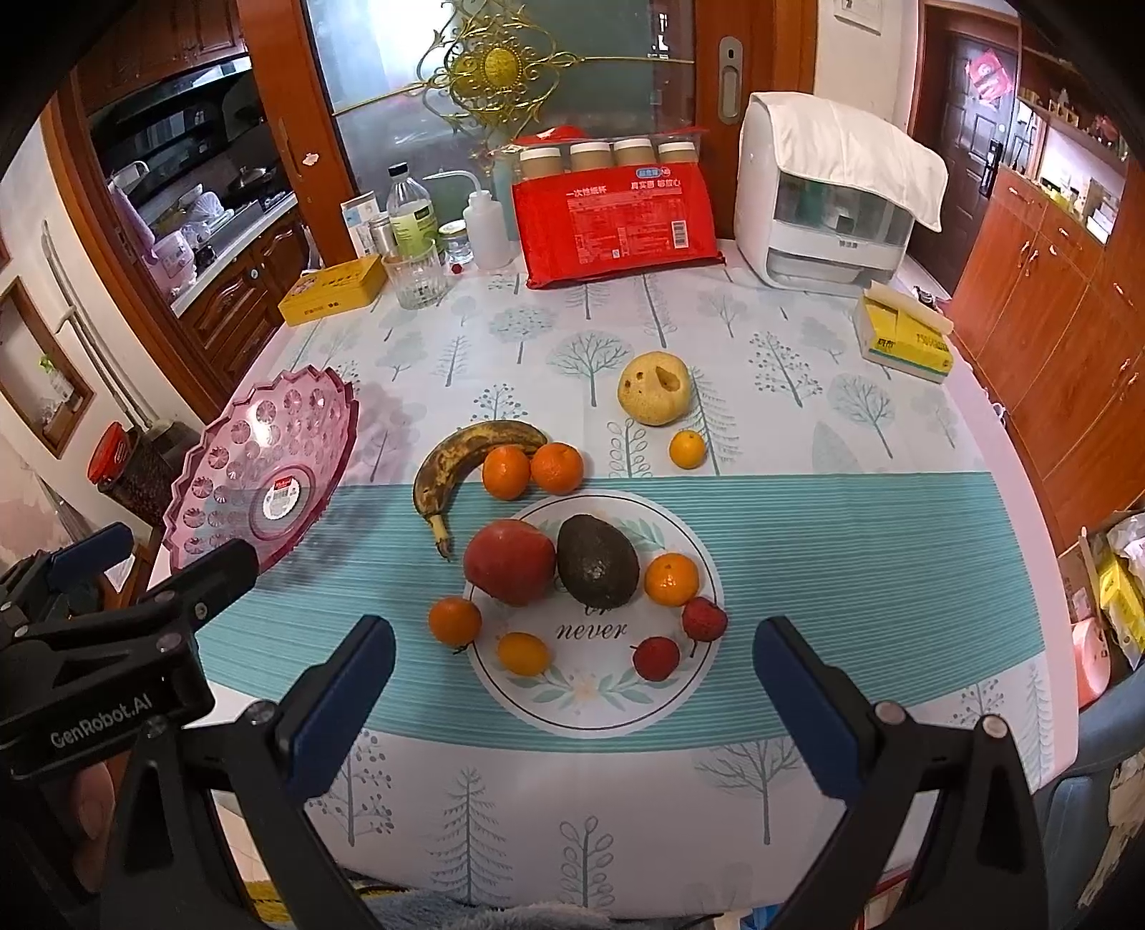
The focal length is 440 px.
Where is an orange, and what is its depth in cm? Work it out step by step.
Position in the image: (670, 579)
Edges: (644, 579), (698, 579)
Apparent size = 698 − 644 = 54 px
Real size ≈ 4.0 cm
Distance = focal length × real size / apparent size = 440 × 4.0 / 54 = 32.6 cm
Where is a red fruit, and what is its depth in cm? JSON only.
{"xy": [658, 657], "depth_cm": 27.5}
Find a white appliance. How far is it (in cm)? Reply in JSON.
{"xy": [832, 195], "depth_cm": 40.4}
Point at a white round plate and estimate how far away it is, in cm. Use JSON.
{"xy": [590, 695], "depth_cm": 29.1}
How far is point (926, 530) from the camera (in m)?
0.329
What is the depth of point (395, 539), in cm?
37.4
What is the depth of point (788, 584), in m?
0.322
